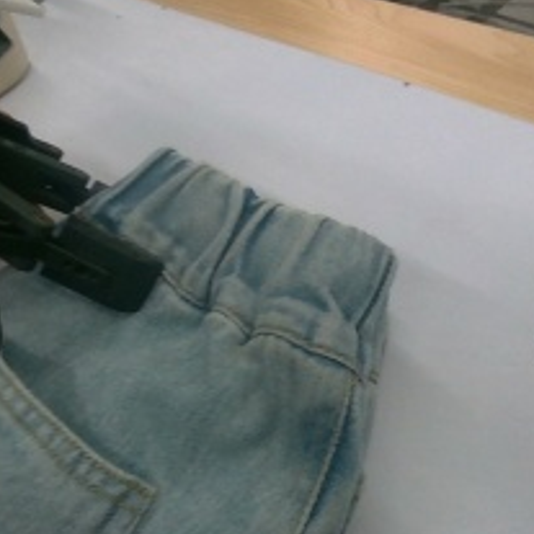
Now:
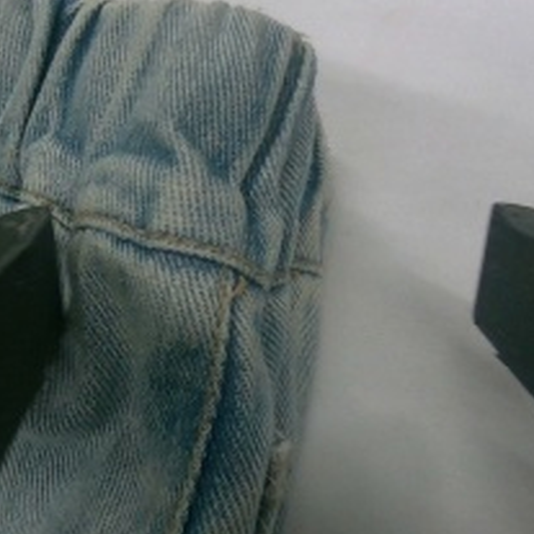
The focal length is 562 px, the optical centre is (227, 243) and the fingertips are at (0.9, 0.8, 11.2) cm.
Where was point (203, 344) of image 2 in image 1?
[336, 405]
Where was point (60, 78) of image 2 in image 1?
[244, 243]
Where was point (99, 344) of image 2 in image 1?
[270, 398]
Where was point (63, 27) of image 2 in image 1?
[248, 212]
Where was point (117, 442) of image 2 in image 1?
[267, 455]
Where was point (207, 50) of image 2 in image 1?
[346, 253]
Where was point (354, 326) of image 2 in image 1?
[394, 417]
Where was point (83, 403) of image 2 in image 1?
[253, 428]
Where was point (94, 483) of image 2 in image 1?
[252, 477]
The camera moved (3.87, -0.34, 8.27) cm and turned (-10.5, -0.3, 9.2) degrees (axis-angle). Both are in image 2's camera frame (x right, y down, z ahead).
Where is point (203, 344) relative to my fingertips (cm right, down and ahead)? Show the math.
Same point in image 1: (336, 405)
Lens distortion: small
Corrected for the turn = (336, 405) rotated by (10.5, 0.3, -9.2) degrees = (351, 280)
Parallax in x = 351 − 203 = 148 px
Pixels from centre = 351 − 227 = 124 px
Depth = (focal length × move right − pixels from centre × move ahead) / parallax = (562 × 3.87 − 124 × 8.27) / 148 = (2174.94 − 1025.48) / 148 = 1149.46 / 148 = 7.8 cm
Right of the camera = (x − centre x) × depth / focal length = (203 − 227) × 7.8 / 562 = -0.3 cm
Down from the camera = (y − centre y) × depth / focal length = (344 − 243) × 7.8 / 562 = 1.4 cm
From the fingertips = (right, down, depth) − fingertips = (-0.3, 1.4, 7.8) − (0.9, 0.8, 11.2) = (-1.2, 0.6, -3.4) cm
Would the fingertips close on that exact spot? maybe
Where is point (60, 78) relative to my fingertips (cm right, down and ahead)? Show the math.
Same point in image 1: (244, 243)
Lens distortion: small
Corrected for the turn = (244, 243) rotated by (10.5, 0.3, -9.2) degrees = (239, 136)
Parallax in x = 239 − 60 = 179 px
Pixels from centre = 239 − 227 = 12 px
Depth = (focal length × move right − pixels from centre × move ahead) / parallax = (562 × 3.87 − 12 × 8.27) / 179 = (2174.94 − 99.24) / 179 = 2075.7 / 179 = 11.6 cm
Right of the camera = (x − centre x) × depth / focal length = (60 − 227) × 11.6 / 562 = -3.4 cm
Down from the camera = (y − centre y) × depth / focal length = (78 − 243) × 11.6 / 562 = -3.4 cm
From the fingertips = (right, down, depth) − fingertips = (-3.4, -3.4, 11.6) − (0.9, 0.8, 11.2) = (-4.3, -4.2, 0.4) cm
Would the fingertips close on that exact spot? no
